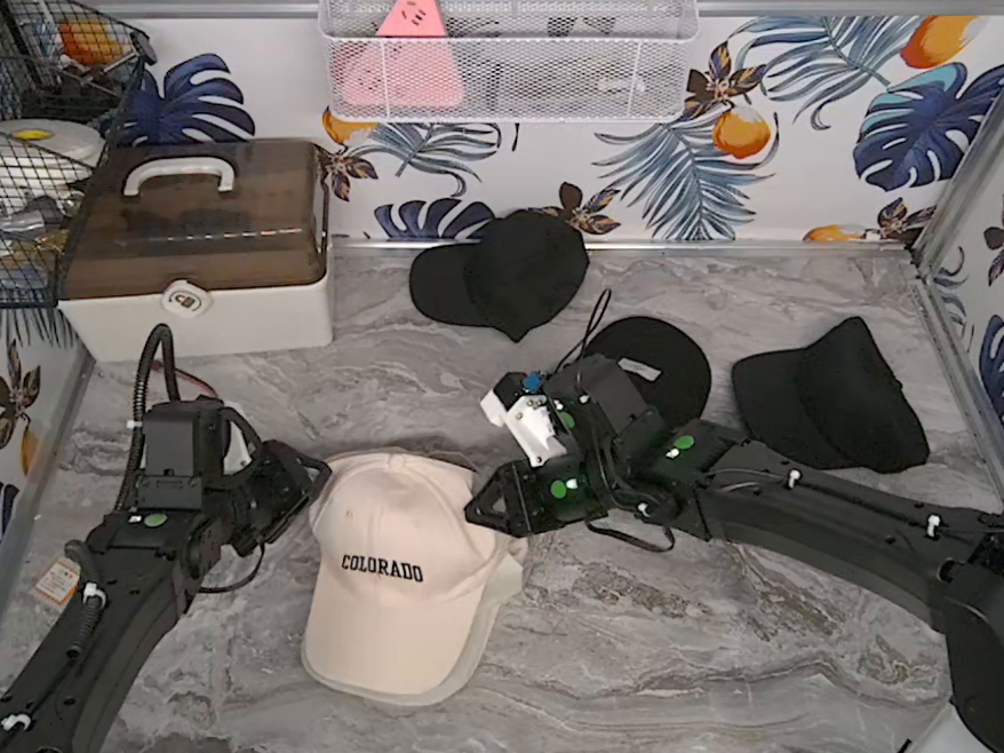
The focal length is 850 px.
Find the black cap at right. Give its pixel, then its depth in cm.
(837, 399), 103.0 cm
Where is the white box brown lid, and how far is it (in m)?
(178, 243), 1.126 m
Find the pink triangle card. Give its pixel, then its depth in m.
(408, 64), 0.905 m
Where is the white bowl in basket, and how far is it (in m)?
(44, 168), 0.818 m
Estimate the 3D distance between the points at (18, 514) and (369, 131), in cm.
64.3
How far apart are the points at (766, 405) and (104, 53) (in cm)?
88.7
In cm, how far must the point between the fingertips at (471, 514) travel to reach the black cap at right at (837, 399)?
49.4
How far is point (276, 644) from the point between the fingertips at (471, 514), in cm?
25.6
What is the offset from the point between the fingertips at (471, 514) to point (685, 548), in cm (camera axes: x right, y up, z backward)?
23.7, -6.2, -12.0
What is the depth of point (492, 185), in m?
1.190
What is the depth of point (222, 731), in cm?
83.1
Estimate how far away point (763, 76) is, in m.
1.052
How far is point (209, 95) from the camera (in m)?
1.083
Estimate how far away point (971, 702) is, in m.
0.485
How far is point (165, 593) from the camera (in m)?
0.579
